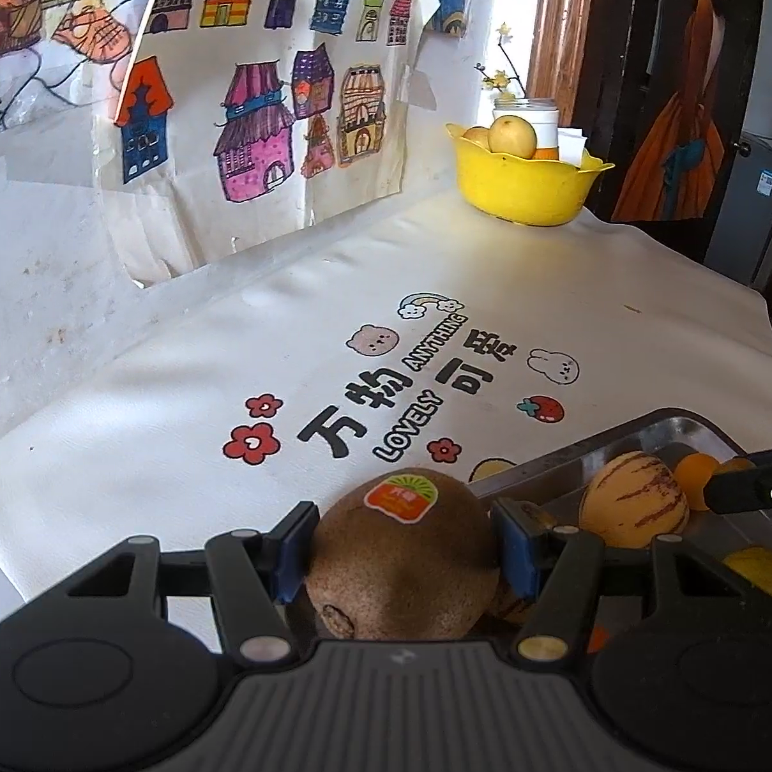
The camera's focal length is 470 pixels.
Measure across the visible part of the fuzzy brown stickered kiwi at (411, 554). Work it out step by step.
Real span ≈ 5.2 cm
Opposite edges: (311, 554), (497, 554)
Span in the image = 497 - 311 = 186 px
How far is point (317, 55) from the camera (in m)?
0.312
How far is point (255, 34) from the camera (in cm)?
25.4
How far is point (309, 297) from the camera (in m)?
0.374
